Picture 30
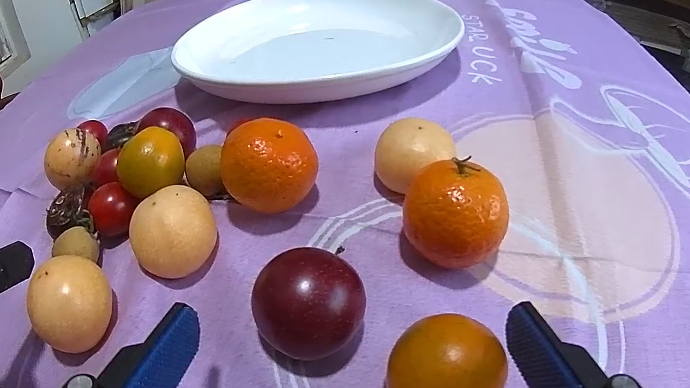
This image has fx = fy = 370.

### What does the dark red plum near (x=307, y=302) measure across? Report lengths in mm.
The dark red plum near (x=307, y=302) is approximately 40 mm in width.

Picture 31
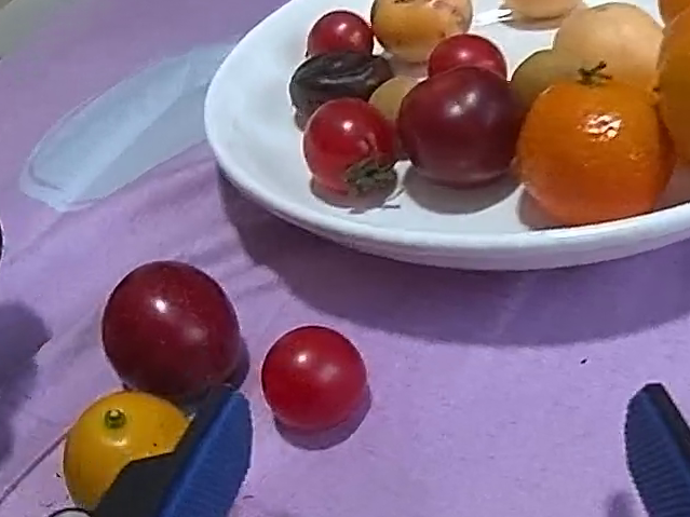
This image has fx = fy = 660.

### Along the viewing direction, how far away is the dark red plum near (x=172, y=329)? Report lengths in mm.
The dark red plum near (x=172, y=329) is at a depth of 168 mm.

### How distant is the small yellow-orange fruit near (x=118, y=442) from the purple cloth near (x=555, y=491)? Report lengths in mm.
The purple cloth near (x=555, y=491) and the small yellow-orange fruit near (x=118, y=442) are 104 mm apart.

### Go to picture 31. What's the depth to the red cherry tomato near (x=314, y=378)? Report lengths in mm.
The distance between the lens and the red cherry tomato near (x=314, y=378) is 158 mm.

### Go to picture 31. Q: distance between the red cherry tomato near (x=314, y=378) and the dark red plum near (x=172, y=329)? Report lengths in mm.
The red cherry tomato near (x=314, y=378) and the dark red plum near (x=172, y=329) sit about 44 mm from each other.

